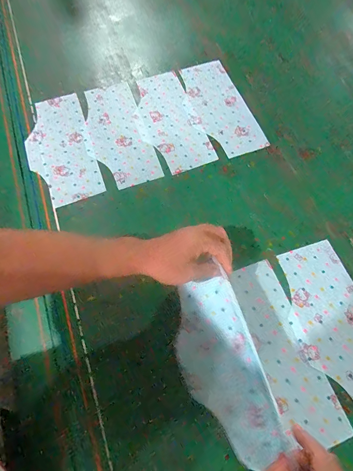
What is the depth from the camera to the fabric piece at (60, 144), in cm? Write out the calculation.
Opposite edges: (44, 101), (75, 202)
True span across the line of sight ≈ 22.8 cm
Span in the image = √((75 - 44)² + (202 - 101)²) = 106 px
Focal length ≈ 290 px
Distance = focal length · true span / span in the image = 290 · 22.8 / 106 = 62.4 cm
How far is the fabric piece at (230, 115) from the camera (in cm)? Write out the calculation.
Opposite edges: (190, 67), (244, 154)
True span across the line of sight ≈ 23.7 cm
Span in the image = √((244 - 190)² + (154 - 67)²) = 102 px
Distance = focal length · true span / span in the image = 290 · 23.7 / 102 = 67.4 cm
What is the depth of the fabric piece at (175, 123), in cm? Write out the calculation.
Opposite edges: (144, 78), (190, 169)
True span across the line of sight ≈ 23.1 cm
Span in the image = √((190 - 144)² + (169 - 78)²) = 102 px
Distance = focal length · true span / span in the image = 290 · 23.1 / 102 = 65.7 cm
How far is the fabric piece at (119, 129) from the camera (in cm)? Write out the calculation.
Opposite edges: (100, 88), (137, 184)
True span across the line of sight ≈ 22.8 cm
Span in the image = √((137 - 100)² + (184 - 88)²) = 103 px
Distance = focal length · true span / span in the image = 290 · 22.8 / 103 = 64.2 cm
